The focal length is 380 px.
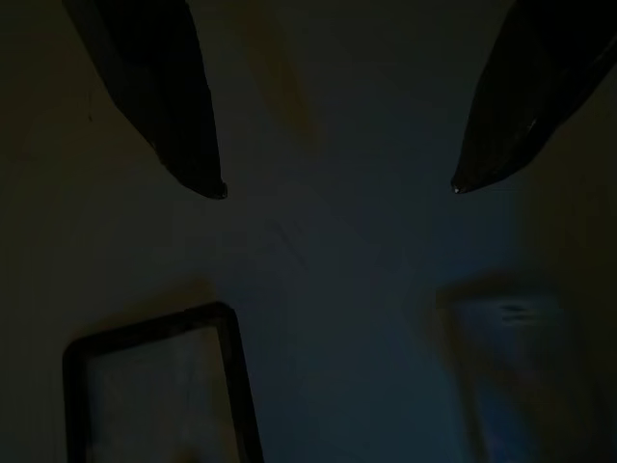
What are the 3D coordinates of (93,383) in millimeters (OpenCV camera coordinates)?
(-85, 57, 149)

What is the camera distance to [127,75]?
0.07 metres

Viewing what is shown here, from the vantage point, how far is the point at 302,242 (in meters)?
0.17

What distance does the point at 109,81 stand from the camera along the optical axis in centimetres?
6.7

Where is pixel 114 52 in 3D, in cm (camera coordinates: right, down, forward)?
(-3.2, -3.1, 6.2)

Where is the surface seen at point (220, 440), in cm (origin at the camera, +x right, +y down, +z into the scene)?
(-3.3, 7.5, 14.0)

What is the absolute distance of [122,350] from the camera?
15.1cm

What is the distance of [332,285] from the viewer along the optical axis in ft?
0.53

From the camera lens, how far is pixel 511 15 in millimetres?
77

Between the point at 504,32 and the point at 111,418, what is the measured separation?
176 mm

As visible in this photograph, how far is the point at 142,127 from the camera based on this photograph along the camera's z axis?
2.99 inches

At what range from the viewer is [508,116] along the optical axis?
8.2 centimetres

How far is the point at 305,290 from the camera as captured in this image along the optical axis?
0.16 metres
